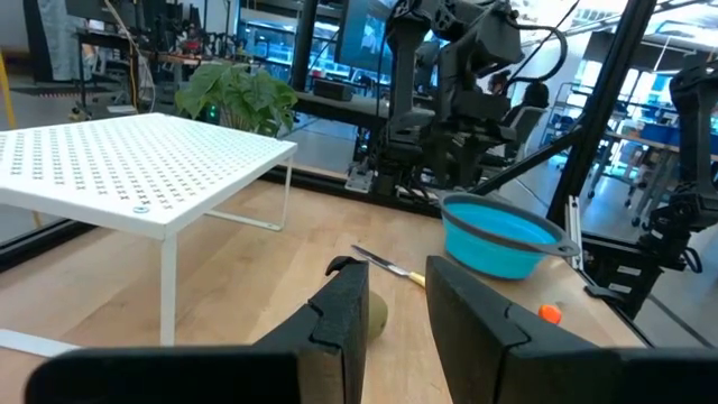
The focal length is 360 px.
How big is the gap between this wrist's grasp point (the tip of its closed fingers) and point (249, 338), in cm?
27.5

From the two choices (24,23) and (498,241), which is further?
(24,23)

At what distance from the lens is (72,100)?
3885mm

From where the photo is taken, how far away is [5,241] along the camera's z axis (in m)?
0.377

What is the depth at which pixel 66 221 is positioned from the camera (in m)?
0.442

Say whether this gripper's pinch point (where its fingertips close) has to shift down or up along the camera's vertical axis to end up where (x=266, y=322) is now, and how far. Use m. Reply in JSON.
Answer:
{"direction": "down", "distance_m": 0.097}

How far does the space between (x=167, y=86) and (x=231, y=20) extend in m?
1.039

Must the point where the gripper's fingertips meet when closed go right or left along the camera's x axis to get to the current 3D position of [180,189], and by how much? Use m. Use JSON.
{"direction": "left", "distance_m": 0.150}

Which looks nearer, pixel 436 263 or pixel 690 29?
pixel 436 263

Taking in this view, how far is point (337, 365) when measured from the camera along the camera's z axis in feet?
0.175

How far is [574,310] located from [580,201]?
1.135 feet

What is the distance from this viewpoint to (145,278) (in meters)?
0.386

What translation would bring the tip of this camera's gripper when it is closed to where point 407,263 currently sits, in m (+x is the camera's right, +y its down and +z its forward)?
(0.059, 0.067, 0.438)

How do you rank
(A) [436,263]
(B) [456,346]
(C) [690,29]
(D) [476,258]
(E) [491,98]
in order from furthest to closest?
1. (C) [690,29]
2. (D) [476,258]
3. (E) [491,98]
4. (A) [436,263]
5. (B) [456,346]

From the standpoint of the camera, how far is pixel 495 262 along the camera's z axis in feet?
1.705

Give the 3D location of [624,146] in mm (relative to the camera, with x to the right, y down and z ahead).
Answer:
(2732, -621, 3744)

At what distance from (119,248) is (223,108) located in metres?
0.264

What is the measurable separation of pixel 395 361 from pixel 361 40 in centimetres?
103.0

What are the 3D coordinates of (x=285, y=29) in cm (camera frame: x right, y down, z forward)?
(-86.3, -199.3, 408.5)

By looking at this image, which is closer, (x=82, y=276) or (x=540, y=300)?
(x=82, y=276)

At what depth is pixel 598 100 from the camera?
0.671 m

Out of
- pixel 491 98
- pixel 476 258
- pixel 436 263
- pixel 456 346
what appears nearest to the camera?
pixel 456 346

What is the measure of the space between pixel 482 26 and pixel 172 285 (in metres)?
0.441

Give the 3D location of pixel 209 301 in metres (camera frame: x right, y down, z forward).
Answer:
(-0.158, 0.098, 0.374)

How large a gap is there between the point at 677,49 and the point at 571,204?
4224mm

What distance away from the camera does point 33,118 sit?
10.298ft

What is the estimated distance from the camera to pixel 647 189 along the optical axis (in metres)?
3.610
